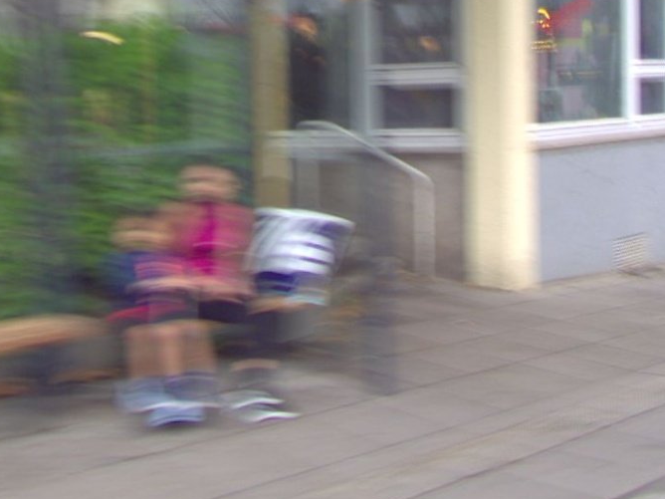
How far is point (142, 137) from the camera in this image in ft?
17.9

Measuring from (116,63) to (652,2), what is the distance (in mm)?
8622

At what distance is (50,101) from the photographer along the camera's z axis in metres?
4.82

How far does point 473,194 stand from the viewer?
9.20 meters

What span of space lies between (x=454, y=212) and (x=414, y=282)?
75 centimetres

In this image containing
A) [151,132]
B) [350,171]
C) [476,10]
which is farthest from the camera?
[350,171]

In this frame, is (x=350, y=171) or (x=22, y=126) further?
(x=350, y=171)

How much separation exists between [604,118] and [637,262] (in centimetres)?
149

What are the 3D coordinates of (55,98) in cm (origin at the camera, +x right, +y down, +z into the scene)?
(-148, -77, 512)

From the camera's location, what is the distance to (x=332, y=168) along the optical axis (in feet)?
31.3

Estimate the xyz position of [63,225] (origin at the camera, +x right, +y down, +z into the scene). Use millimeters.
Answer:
(-1414, -111, 5103)

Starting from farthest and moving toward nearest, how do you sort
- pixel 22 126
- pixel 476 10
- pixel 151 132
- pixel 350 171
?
pixel 350 171, pixel 476 10, pixel 151 132, pixel 22 126

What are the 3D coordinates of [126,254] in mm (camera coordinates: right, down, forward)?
(-992, 31, 4738)

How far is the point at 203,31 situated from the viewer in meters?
6.56

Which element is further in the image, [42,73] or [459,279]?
[459,279]

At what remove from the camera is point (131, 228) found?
15.5 feet

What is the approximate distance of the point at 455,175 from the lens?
9226mm

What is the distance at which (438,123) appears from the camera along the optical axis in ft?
31.6

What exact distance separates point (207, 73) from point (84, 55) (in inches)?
31.4

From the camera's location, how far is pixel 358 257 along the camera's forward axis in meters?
9.27

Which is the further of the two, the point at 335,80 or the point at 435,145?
the point at 335,80

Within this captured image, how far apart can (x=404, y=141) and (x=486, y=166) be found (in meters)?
0.79

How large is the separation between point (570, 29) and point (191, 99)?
6.09m
